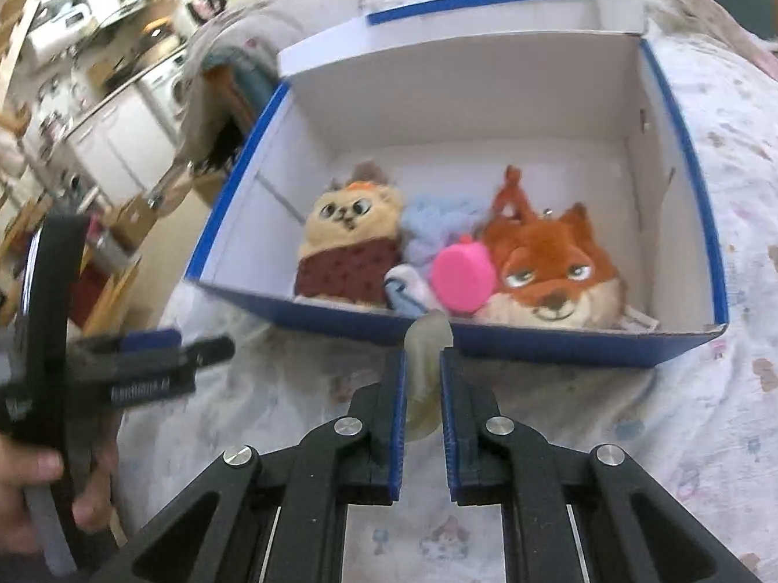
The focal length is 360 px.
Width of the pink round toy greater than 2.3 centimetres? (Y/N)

Y

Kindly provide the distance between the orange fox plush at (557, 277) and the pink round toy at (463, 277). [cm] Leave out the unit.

6.2

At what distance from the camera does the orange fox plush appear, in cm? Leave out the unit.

21.5

